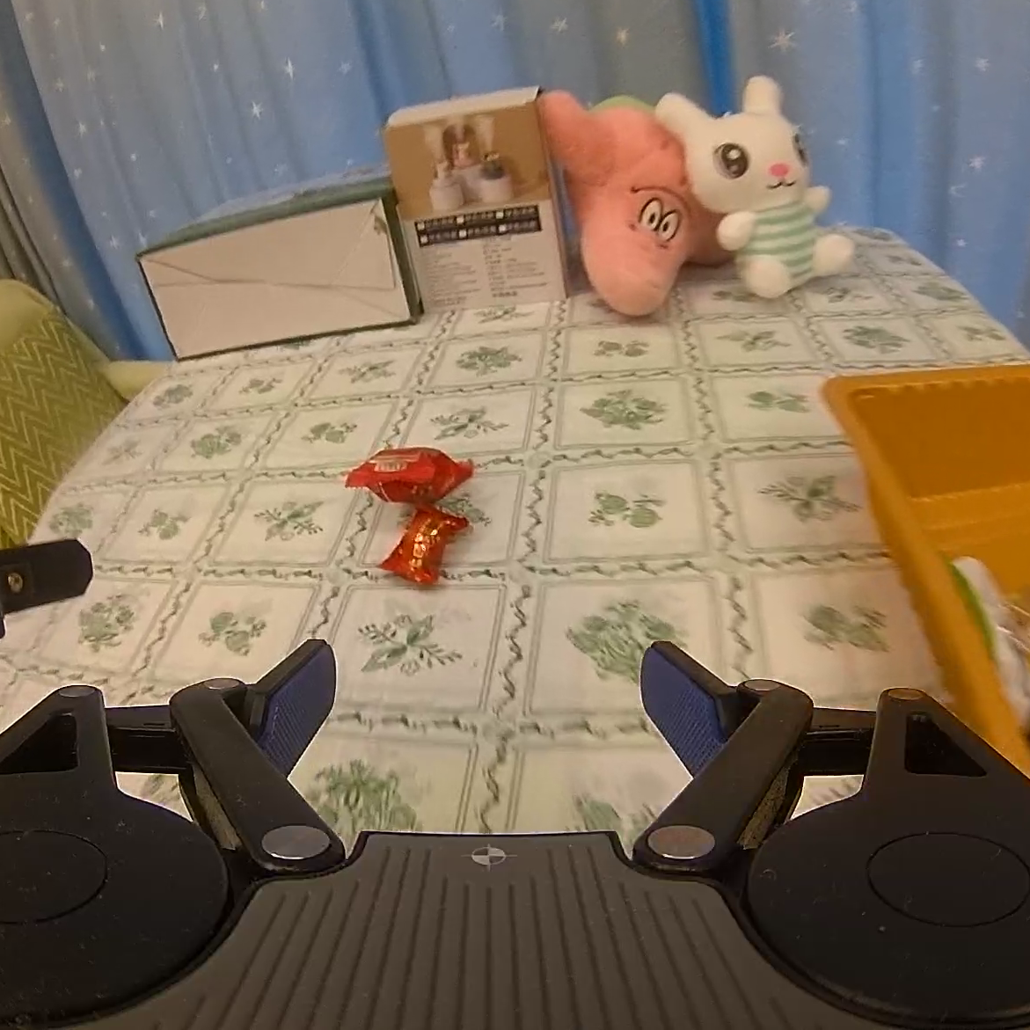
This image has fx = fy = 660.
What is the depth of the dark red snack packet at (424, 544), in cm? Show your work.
Real span: about 4.1 cm
Edges: (405, 578), (443, 511)
Span in the image = sqrt((443 - 405)^2 + (578 - 511)^2) = 77 px
Depth = focal length * real span / span in the image = 660 * 4.1 / 77 = 35.1 cm
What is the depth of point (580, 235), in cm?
55.3
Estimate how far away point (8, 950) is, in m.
0.03
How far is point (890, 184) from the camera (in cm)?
61.9
